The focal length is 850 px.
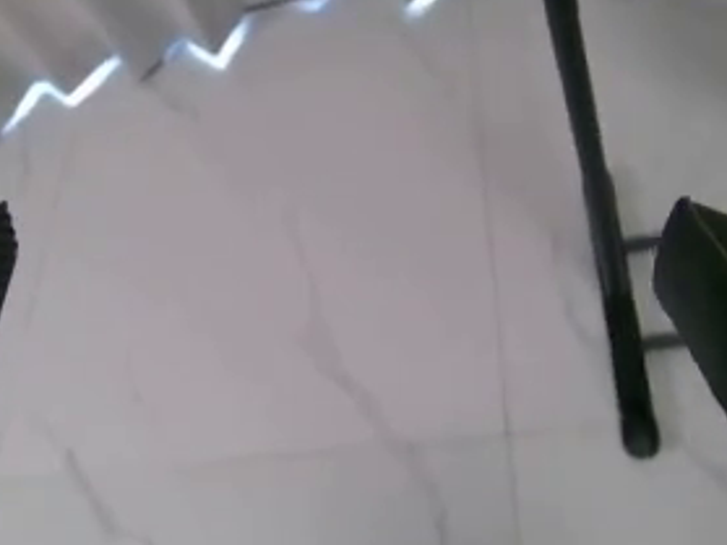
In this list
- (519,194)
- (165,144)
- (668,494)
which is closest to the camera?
(668,494)

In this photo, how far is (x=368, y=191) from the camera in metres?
1.363

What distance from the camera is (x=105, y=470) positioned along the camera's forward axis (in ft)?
4.133

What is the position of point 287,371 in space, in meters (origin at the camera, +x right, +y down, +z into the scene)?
(-0.114, 0.145, 1.246)

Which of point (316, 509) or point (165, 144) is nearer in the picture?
point (316, 509)

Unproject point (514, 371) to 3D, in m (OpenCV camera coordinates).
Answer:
(0.193, 0.129, 1.140)

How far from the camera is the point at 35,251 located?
4.950 ft

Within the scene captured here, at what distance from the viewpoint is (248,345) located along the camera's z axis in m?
1.288

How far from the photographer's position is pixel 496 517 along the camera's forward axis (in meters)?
1.053

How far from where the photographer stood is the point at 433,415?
114.4 centimetres

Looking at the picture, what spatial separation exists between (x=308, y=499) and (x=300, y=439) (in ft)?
0.281

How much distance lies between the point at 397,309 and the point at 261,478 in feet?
1.006

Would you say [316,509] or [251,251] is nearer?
[316,509]

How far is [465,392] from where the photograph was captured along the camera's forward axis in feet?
3.768

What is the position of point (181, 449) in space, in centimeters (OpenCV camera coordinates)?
(-27.1, 26.2, 123.5)

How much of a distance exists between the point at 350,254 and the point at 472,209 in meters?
0.195

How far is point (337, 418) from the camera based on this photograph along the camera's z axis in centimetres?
118.4

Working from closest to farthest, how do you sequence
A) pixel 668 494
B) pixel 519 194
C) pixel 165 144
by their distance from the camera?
1. pixel 668 494
2. pixel 519 194
3. pixel 165 144

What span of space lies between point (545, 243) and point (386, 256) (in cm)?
23.1

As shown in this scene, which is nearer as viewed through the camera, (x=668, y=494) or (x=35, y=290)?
(x=668, y=494)

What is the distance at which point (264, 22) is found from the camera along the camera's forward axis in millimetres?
1661

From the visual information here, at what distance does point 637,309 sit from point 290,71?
77.9cm

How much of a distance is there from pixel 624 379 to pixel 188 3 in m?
1.017
